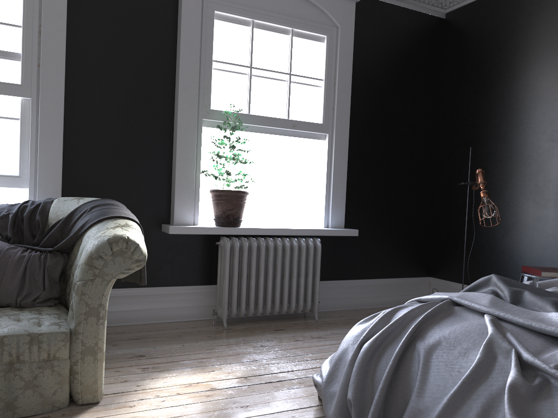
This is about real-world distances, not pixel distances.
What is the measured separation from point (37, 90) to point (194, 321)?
2398 millimetres

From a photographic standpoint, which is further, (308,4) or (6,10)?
(308,4)

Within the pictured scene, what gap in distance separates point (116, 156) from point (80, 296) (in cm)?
192

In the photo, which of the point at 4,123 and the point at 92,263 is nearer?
the point at 92,263

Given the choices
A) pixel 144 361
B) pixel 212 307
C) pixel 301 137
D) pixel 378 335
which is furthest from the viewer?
pixel 301 137

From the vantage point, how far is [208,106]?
4479 mm

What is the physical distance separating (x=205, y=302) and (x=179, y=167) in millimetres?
1321

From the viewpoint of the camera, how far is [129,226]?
2924 millimetres

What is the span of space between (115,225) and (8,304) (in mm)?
816

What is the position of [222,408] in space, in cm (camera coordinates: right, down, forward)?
(-32, 106, 270)

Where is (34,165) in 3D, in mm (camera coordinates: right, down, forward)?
(-1962, -425, 3878)

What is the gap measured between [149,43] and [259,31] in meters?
1.07

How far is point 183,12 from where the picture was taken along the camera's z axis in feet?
14.1

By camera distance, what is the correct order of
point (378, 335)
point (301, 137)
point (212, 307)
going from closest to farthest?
point (378, 335), point (212, 307), point (301, 137)

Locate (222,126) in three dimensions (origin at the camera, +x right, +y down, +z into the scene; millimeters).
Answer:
(-543, -879, 4605)

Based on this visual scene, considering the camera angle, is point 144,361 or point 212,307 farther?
point 212,307

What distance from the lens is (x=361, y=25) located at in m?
5.31

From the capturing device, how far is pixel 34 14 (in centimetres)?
382

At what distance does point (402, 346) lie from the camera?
2.24m

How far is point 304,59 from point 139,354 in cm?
323

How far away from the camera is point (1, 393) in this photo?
247 cm

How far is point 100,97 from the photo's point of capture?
4.17m

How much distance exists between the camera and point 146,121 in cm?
435
